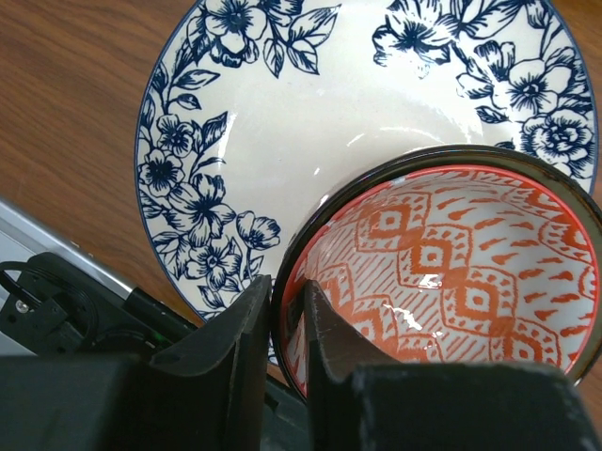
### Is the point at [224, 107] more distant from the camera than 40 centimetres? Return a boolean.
false

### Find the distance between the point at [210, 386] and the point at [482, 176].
10.6 centimetres

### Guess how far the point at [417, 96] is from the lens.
17.4 centimetres

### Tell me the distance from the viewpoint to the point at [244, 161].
18.8 centimetres

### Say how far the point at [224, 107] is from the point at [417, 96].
9.3 centimetres

